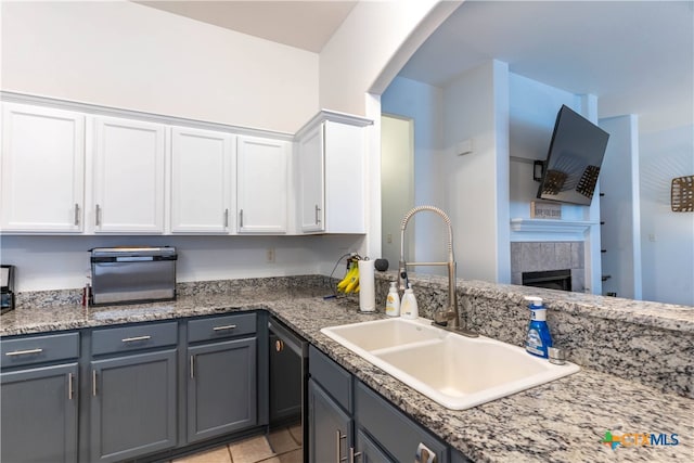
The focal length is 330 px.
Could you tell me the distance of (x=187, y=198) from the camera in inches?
87.0

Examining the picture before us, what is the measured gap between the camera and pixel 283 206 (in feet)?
8.29

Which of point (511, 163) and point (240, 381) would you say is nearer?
point (240, 381)

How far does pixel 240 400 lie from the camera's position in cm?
203

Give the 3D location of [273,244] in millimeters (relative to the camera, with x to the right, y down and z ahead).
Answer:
(-631, 112, 2816)

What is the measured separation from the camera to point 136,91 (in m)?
2.38

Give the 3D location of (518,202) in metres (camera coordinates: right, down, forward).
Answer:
(1.74, -0.30, 3.30)

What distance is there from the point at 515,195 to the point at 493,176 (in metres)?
0.51

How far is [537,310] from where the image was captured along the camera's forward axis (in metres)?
1.08

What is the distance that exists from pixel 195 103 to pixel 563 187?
11.3ft

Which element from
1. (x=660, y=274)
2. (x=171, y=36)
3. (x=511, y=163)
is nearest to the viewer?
(x=171, y=36)

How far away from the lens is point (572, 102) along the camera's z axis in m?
3.70

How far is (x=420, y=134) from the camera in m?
3.38

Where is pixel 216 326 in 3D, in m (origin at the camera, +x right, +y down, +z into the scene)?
(-0.79, 0.58, 1.98)

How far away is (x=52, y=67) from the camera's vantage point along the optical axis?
216cm

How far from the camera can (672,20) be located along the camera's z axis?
8.10 ft

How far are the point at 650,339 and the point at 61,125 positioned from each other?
2.81 meters

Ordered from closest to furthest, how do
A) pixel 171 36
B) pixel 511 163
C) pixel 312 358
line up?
pixel 312 358, pixel 171 36, pixel 511 163

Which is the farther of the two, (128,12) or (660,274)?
(660,274)

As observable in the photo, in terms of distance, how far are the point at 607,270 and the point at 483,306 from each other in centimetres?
418

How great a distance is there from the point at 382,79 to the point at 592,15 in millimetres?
1693

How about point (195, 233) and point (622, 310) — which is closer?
point (622, 310)

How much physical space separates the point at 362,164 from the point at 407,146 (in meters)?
1.29
